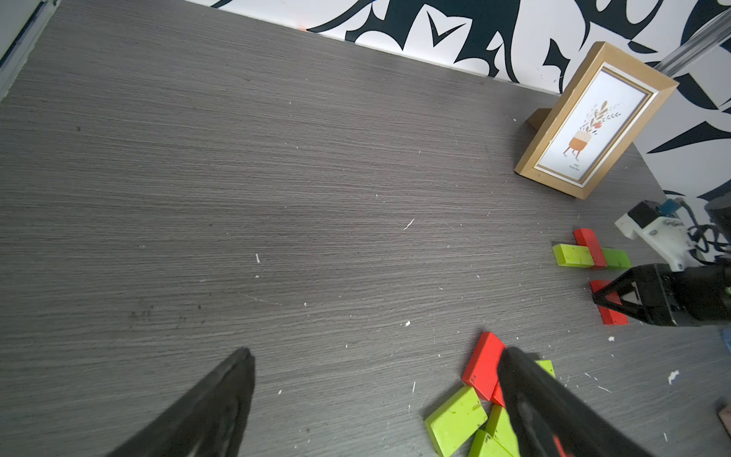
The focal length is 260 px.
<question>In gripper-forward terms, how far away is the lime green block at (458, 417) from the tips? Give it in cm. Round it. Write numbers in words.</question>
<answer>Eight centimetres</answer>
<question>how much further forward from the jaw tips to the red block at (481, 373)
Give it in cm. Round it. Write numbers in words.</question>
<answer>Eleven centimetres</answer>
<question>Say whether I should move up or down, in my camera's view, to point at the lime green block at (458, 417).</question>
<answer>Down</answer>
<question>how much do i slide the jaws over and up or down so they're lined up on the red block at (481, 373)
Give it in cm. Round it. Write numbers in words.</question>
<answer>Right twelve centimetres; down seventeen centimetres</answer>
<question>Should you shift left or right to be lined up with the lime green block at (458, 417)?</question>
<answer>Right</answer>
